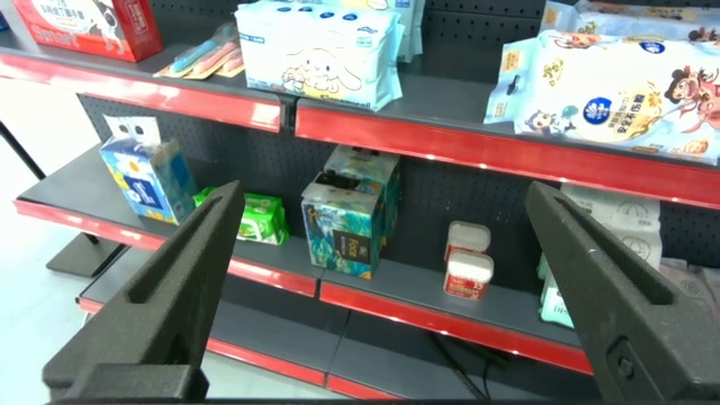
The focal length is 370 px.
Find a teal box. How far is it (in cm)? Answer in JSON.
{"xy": [341, 201], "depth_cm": 65.1}
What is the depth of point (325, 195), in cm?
65.9
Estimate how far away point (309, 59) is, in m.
0.457
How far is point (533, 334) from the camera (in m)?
0.681
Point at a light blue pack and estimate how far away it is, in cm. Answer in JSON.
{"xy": [326, 60], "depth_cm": 45.0}
